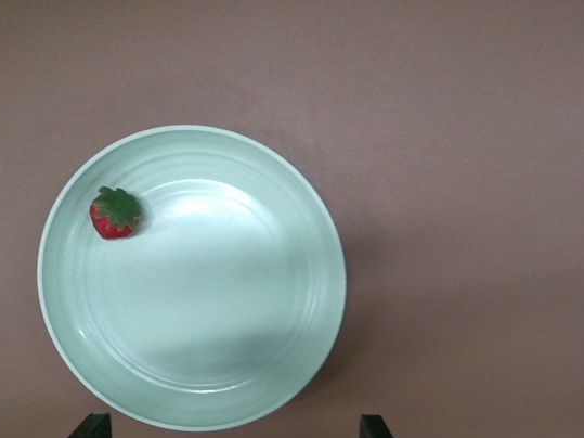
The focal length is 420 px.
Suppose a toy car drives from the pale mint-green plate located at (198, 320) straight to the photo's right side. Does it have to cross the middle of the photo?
yes
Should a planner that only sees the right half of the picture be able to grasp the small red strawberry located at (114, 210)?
no
